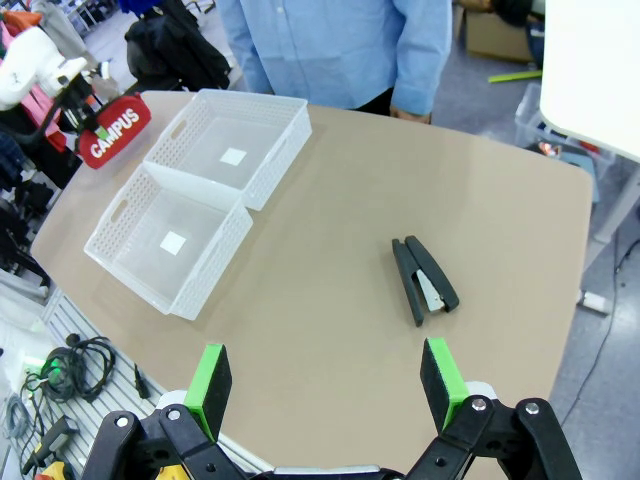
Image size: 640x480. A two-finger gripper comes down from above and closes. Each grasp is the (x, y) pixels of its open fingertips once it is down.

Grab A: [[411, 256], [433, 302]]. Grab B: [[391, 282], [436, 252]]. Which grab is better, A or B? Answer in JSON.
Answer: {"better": "B", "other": "too_narrow"}

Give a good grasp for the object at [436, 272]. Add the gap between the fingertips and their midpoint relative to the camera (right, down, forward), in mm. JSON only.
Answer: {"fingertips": [[396, 288], [449, 272]], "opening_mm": 75, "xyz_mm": [139, 46, 474]}

